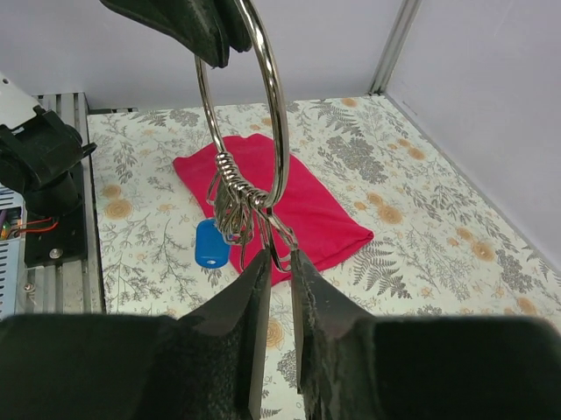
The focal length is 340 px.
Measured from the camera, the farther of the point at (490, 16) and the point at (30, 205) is the point at (490, 16).
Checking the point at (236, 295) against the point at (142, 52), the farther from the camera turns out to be the point at (142, 52).
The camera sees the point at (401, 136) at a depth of 0.787 m.
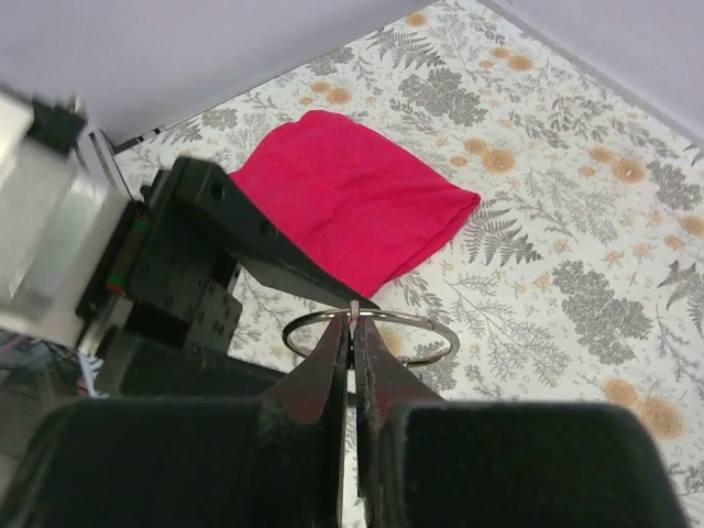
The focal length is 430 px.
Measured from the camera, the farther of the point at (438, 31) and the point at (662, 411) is the point at (438, 31).
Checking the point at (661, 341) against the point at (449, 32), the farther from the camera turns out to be the point at (449, 32).
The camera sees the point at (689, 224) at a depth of 0.530 m.
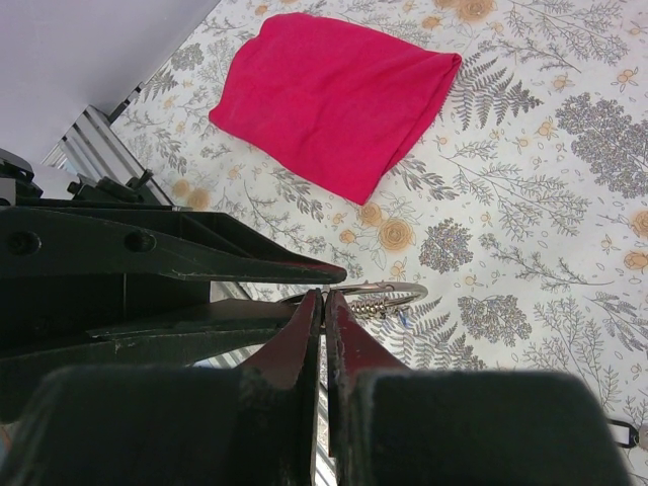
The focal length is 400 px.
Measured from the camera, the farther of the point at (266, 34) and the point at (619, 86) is the point at (266, 34).
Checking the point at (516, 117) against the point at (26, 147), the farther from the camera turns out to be the point at (26, 147).
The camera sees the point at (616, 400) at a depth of 0.360 m.
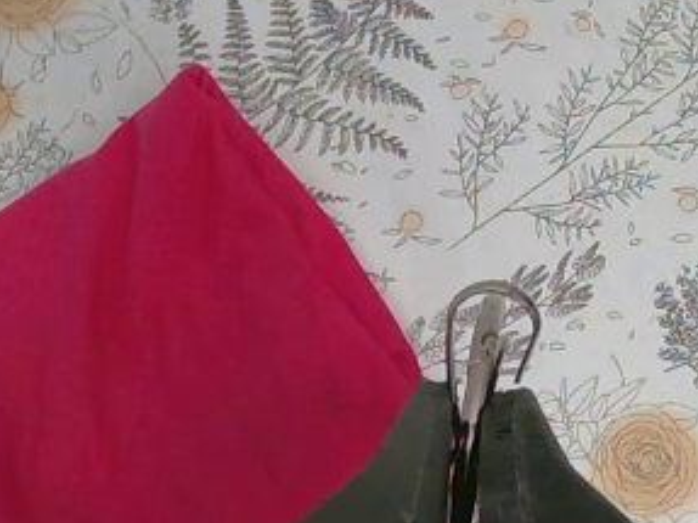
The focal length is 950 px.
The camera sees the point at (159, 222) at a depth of 0.356 m.
